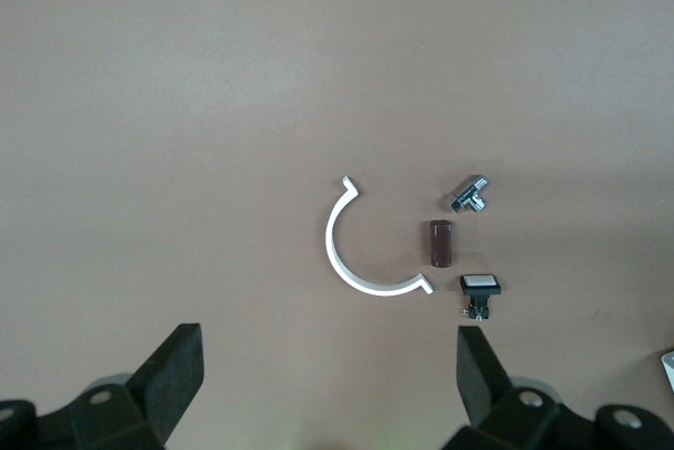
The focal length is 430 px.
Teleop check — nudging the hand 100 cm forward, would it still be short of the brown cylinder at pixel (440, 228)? no
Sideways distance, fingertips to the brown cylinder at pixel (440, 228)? 4.8 in right
